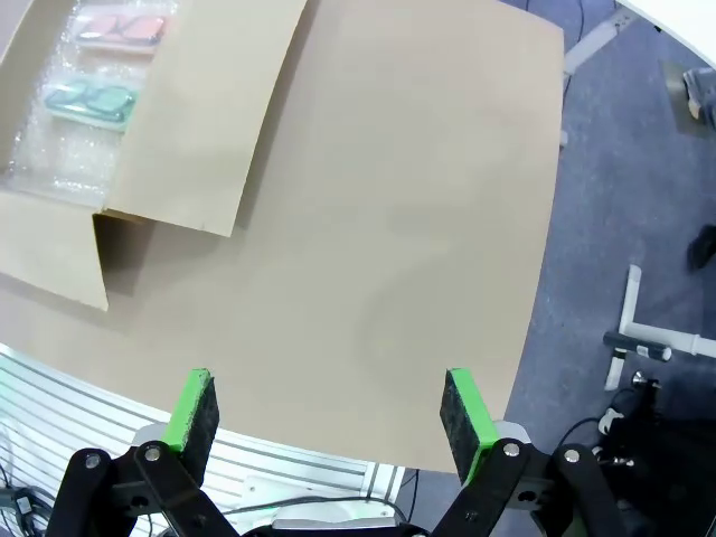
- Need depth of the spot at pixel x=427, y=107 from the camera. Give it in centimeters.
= 42.8
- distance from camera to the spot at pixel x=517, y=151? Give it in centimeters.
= 43.5
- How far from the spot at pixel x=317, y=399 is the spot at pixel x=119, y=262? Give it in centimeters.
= 27.7
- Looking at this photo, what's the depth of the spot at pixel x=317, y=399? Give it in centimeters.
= 42.9
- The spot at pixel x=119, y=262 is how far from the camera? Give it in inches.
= 16.2
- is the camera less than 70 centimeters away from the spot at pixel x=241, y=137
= Yes
